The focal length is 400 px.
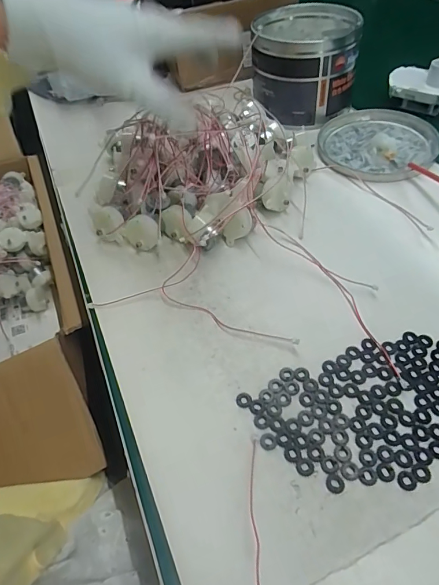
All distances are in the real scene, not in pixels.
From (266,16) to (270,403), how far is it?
47.8cm

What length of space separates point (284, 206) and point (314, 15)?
28.5cm

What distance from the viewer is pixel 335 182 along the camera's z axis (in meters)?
0.417

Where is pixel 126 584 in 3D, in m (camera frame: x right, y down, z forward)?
(-0.065, 0.206, 0.296)

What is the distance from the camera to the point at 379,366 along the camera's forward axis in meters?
0.285

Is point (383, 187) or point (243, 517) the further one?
point (383, 187)

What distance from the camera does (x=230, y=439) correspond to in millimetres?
262

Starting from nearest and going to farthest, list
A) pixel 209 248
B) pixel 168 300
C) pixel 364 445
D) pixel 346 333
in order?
pixel 364 445, pixel 346 333, pixel 168 300, pixel 209 248

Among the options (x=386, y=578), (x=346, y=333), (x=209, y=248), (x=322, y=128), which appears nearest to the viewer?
(x=386, y=578)

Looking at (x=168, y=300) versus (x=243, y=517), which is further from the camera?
(x=168, y=300)

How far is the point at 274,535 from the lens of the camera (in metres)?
0.228

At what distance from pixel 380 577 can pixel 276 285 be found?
199 mm

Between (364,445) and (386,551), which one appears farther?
(364,445)

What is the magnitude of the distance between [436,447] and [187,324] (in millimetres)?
188

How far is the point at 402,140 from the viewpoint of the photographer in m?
0.451

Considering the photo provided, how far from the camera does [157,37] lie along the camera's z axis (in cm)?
29.9

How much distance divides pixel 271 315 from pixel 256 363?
43 millimetres

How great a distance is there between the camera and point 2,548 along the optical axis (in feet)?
0.798

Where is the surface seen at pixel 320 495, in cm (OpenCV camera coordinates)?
(5.9, 11.8, 23.8)

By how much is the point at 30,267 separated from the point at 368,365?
1.529 feet

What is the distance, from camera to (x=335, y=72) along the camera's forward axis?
1.441 feet

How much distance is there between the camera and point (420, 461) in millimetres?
244

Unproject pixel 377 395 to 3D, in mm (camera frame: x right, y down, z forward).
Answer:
(106, 69, 272)
